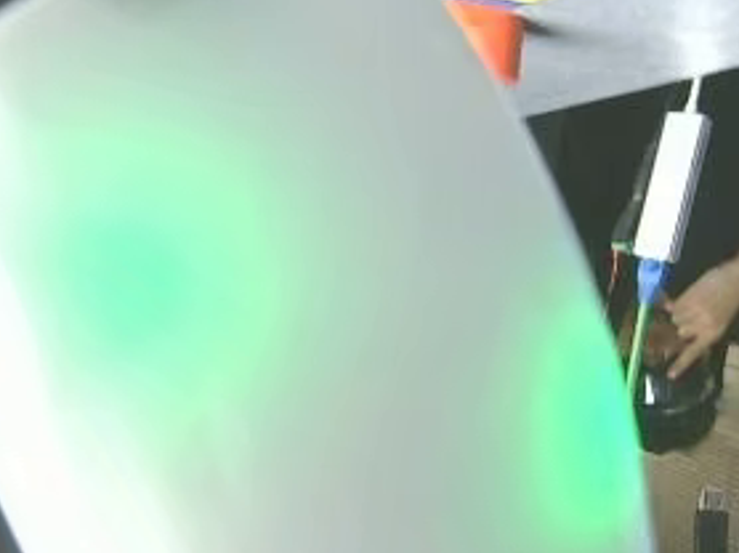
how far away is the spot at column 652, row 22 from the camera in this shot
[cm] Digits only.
39.9
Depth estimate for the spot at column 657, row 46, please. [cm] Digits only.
44.4
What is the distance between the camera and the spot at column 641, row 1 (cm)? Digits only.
37.2
